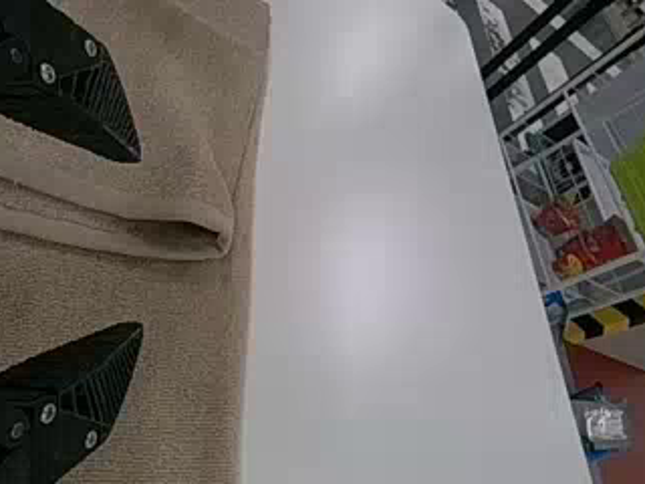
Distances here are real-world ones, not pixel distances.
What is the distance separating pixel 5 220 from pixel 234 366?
143mm

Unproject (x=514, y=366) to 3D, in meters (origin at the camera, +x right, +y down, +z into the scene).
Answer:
(0.181, 0.117, 0.419)

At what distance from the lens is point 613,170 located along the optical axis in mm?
1434

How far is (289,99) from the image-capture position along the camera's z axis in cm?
41.5

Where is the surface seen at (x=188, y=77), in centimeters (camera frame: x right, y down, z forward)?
(-10.5, -12.8, 33.5)

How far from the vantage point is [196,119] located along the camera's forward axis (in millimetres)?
311

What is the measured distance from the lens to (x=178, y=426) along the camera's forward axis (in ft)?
0.727

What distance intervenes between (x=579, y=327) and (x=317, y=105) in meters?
2.097

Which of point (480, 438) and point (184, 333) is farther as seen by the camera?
point (480, 438)

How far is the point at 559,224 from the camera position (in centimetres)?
152.3

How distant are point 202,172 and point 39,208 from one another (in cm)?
9.4

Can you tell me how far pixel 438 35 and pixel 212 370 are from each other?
26.18 inches

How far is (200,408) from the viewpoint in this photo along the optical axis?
23.1 cm

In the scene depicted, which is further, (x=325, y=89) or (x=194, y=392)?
(x=325, y=89)

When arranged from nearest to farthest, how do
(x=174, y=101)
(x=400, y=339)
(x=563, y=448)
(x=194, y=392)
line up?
(x=194, y=392)
(x=174, y=101)
(x=400, y=339)
(x=563, y=448)

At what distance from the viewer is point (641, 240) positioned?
1306 millimetres

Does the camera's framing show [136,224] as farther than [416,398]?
No

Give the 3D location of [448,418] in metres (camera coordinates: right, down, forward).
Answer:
(0.097, 0.136, 0.342)

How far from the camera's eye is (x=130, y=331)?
184 mm

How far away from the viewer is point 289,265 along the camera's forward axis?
32.3 cm

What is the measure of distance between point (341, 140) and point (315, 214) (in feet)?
0.346

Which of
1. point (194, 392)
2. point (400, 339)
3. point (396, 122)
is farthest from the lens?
point (396, 122)

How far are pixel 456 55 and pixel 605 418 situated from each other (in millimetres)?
1663
